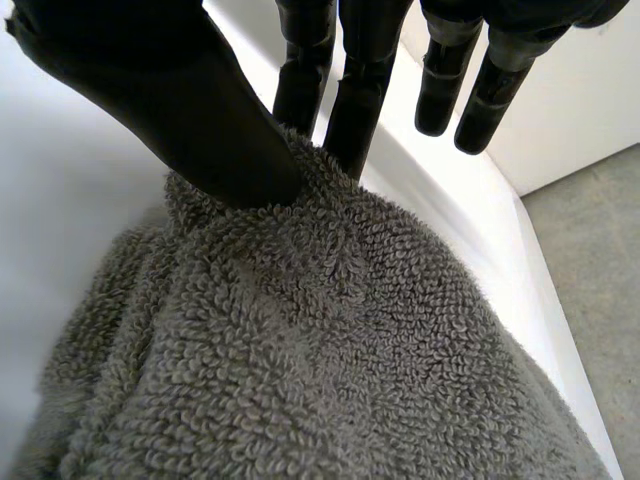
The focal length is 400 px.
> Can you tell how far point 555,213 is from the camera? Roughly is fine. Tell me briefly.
The depth is 0.79 m.
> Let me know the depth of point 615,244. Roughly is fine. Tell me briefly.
Looks like 0.67 m.
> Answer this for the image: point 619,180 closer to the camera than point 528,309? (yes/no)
no
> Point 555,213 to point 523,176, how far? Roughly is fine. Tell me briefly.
0.10 m
